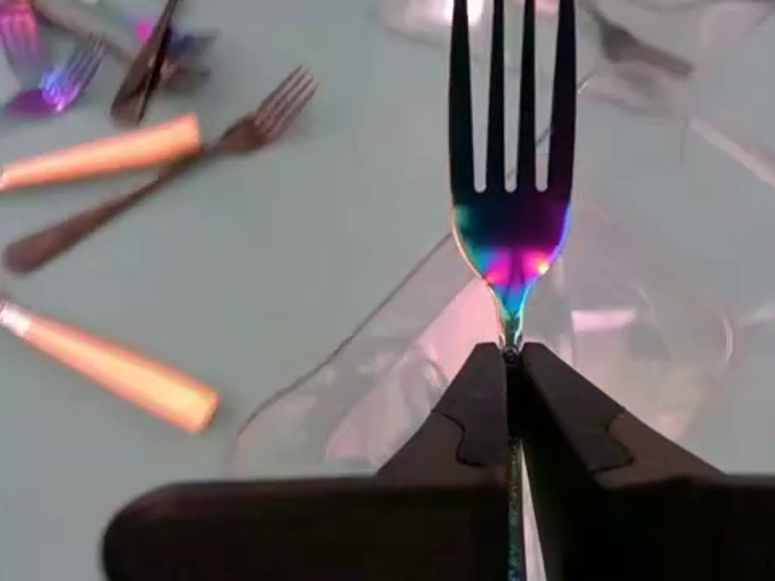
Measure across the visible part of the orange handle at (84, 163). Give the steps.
Physical span ≈ 11.9 cm
Endpoints: (3, 186), (199, 132)
Span in pixels = √((199 − 3)² + (186 − 132)²) = 203 px
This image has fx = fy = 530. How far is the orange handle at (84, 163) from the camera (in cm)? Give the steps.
Distance from the camera = focal length × physical span ÷ span in pixels = 530 × 11.9 ÷ 203 = 31.1 cm
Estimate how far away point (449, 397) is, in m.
0.081
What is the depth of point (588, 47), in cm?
37.1
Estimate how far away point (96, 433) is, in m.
0.275
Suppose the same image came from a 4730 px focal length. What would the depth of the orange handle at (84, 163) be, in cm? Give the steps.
Distance from the camera = focal length × physical span ÷ span in pixels = 4730 × 11.9 ÷ 203 = 277.3 cm
